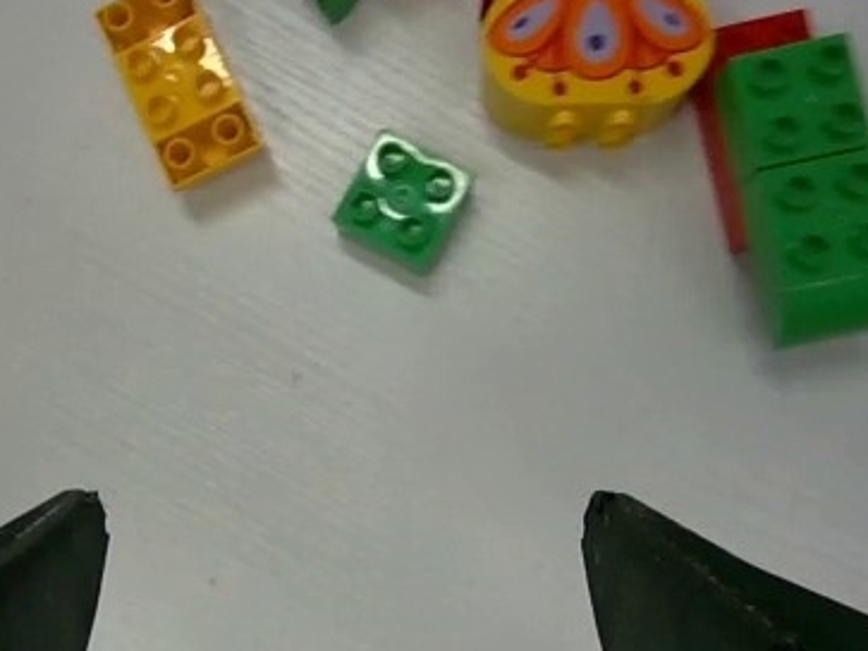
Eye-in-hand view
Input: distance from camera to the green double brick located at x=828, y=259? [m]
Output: Its depth is about 0.242 m.
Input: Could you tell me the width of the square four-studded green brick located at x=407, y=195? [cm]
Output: 3.2 cm wide.
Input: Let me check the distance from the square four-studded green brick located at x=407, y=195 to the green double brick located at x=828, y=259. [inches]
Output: About 4.5 in, straight-line.
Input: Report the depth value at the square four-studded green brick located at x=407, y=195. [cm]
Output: It's roughly 27.5 cm from the lens.
